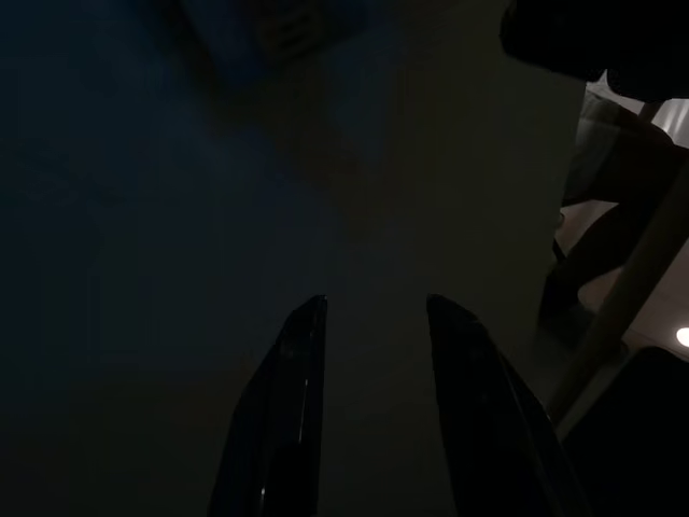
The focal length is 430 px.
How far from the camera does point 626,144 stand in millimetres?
824

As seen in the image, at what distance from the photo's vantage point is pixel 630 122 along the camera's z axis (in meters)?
0.840

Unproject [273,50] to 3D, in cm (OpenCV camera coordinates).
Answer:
(-2.4, -7.0, 14.4)

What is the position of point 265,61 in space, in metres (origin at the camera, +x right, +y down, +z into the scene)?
(-0.027, -0.067, 0.147)

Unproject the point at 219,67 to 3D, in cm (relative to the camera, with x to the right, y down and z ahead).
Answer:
(-4.2, -6.5, 14.5)

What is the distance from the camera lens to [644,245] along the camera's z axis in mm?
654

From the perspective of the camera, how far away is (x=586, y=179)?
0.851 metres

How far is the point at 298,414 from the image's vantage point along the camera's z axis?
0.072 meters

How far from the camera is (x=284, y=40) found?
14.3 cm

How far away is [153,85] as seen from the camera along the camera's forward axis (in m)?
0.141

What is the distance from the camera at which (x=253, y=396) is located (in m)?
0.077

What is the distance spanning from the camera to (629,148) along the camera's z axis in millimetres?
824
